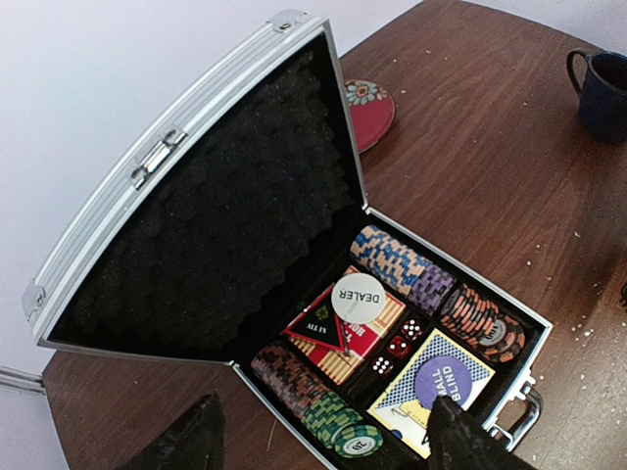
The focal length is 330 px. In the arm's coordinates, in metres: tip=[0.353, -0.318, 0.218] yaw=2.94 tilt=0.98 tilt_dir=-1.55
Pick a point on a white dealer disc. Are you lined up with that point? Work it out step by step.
White dealer disc: at (360, 299)
Spot straight below the gripper: (394, 413)
Error right in the picture ≈ -0.022 m
Error up in the picture ≈ 0.100 m
Picture right, in the arm's axes = (cos(yaw), sin(yaw)) = (cos(2.94), sin(2.94)) = (-0.980, 0.200)
Picture up, in the arm's axes = (-sin(yaw), cos(yaw)) = (-0.200, -0.980)
Move = error right · picture right + error up · picture up = -0.022 · (-0.980, 0.200) + 0.100 · (-0.200, -0.980) = (0.002, -0.102) m
Target = tip + move = (0.353, -0.318) + (0.002, -0.102) = (0.355, -0.420) m
Distance to move = √(0.002² + (-0.102)²) = 0.102 m
Lined up (within 0.02 m)? 0.102 ≥ 0.02, so no
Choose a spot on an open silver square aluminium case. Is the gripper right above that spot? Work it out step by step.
Open silver square aluminium case: at (226, 216)
Spot straight below the gripper: (394, 413)
Error right in the picture ≈ -0.071 m
Error up in the picture ≈ 0.108 m
Picture right, in the arm's axes = (cos(yaw), sin(yaw)) = (cos(2.94), sin(2.94)) = (-0.980, 0.200)
Picture up, in the arm's axes = (-sin(yaw), cos(yaw)) = (-0.200, -0.980)
Move = error right · picture right + error up · picture up = -0.071 · (-0.980, 0.200) + 0.108 · (-0.200, -0.980) = (0.048, -0.120) m
Target = tip + move = (0.353, -0.318) + (0.048, -0.120) = (0.401, -0.438) m
Distance to move = √(0.048² + (-0.120)²) = 0.129 m
Lined up (within 0.02 m)? 0.129 ≥ 0.02, so no
